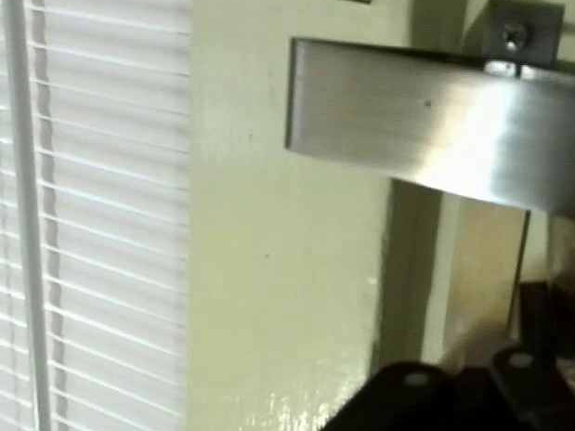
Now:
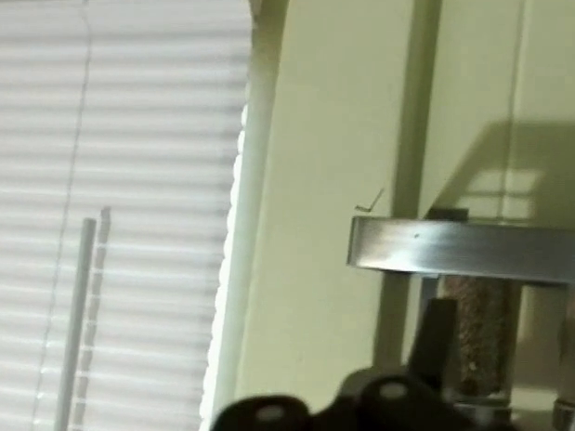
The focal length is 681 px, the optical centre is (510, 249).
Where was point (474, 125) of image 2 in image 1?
out of view
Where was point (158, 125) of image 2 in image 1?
out of view
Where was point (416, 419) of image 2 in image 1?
on the gripper
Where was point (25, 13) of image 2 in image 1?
out of view
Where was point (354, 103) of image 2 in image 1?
out of view
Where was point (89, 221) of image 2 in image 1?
out of view
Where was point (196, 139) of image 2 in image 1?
out of view
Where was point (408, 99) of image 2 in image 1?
out of view
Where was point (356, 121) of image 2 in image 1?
out of view
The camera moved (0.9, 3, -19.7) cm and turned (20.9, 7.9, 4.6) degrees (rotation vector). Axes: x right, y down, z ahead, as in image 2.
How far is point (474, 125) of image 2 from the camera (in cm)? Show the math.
Same point in image 1: out of view, so can't triangulate
Depth ≈ 42.2 cm
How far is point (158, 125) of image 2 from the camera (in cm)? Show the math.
Same point in image 1: out of view, so can't triangulate
Depth ≈ 57.1 cm
